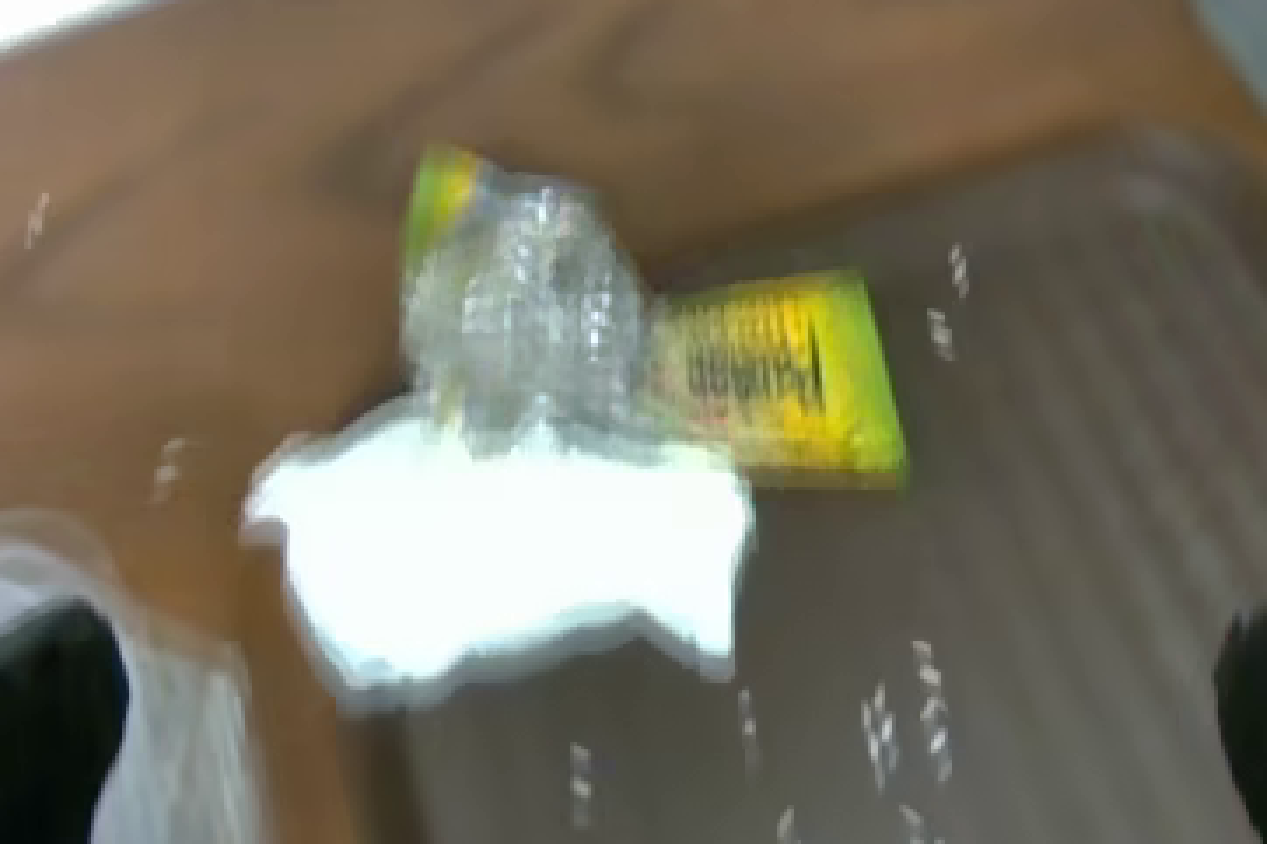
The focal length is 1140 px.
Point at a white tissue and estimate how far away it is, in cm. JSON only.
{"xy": [474, 565], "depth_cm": 29.4}
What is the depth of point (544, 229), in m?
0.29
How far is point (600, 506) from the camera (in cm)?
29.7
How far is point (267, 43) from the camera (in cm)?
39.3
